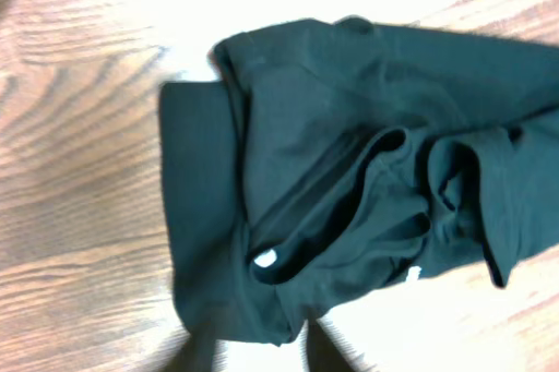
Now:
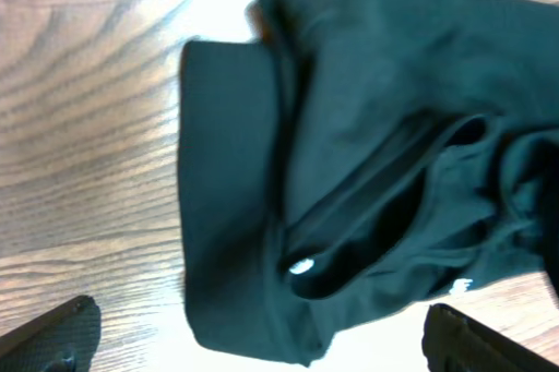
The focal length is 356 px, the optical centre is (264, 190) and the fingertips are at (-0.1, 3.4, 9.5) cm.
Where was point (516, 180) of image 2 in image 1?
[443, 178]
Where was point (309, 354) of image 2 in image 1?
[278, 334]
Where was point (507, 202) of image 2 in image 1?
[436, 197]
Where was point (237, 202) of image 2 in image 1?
[212, 210]
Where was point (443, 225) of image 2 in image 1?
[384, 219]
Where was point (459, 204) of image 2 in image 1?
[396, 201]
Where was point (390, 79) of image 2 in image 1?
[328, 102]
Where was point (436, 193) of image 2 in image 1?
[373, 193]
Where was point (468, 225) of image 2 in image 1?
[408, 219]
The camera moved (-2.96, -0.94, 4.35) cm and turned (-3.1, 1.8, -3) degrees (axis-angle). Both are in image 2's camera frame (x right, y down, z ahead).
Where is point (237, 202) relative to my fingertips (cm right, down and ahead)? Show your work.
Same point in image 1: (212, 210)
Lens distortion: small
Corrected for the turn = (212, 210) rotated by (3.1, -1.8, 3) degrees = (200, 188)
Shift in x = 200 − 237 = -37 px
Pixels from centre = 200 − 264 = -64 px
Depth = (focal length × move right − pixels from centre × move ahead) ÷ shift = (356 × (-2.96) − (-64) × 4.35) ÷ (-37) = (-1053.76 − (-278.4)) ÷ (-37) = -775.36 ÷ (-37) = 21.0 cm
Right of the camera = (x − centre x) × depth ÷ focal length = (237 − 264) × 21.0 ÷ 356 = -1.6 cm
Down from the camera = (y − centre y) × depth ÷ focal length = (202 − 190) × 21.0 ÷ 356 = 0.7 cm
From the fingertips = (right, down, depth) − fingertips = (-1.6, 0.7, 21.0) − (-0.1, 3.4, 9.5) = (-1.5, -2.7, 11.5) cm
Would the fingertips close on that exact spot? no
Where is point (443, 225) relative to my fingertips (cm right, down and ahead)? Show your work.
Same point in image 1: (384, 219)
Lens distortion: small
Corrected for the turn = (384, 219) rotated by (3.1, -1.8, 3) degrees = (370, 205)
Shift in x = 370 − 443 = -73 px
Pixels from centre = 370 − 264 = 106 px
Depth = (focal length × move right − pixels from centre × move ahead) ÷ shift = (356 × (-2.96) − 106 × 4.35) ÷ (-73) = (-1053.76 − 461.1) ÷ (-73) = -1514.86 ÷ (-73) = 20.8 cm
Right of the camera = (x − centre x) × depth ÷ focal length = (443 − 264) × 20.8 ÷ 356 = 10.5 cm
Down from the camera = (y − centre y) × depth ÷ focal length = (225 − 190) × 20.8 ÷ 356 = 2.0 cm
From the fingertips = (right, down, depth) − fingertips = (10.5, 2.0, 20.8) − (-0.1, 3.4, 9.5) = (10.6, -1.4, 11.3) cm
Would the fingertips close on that exact spot? no
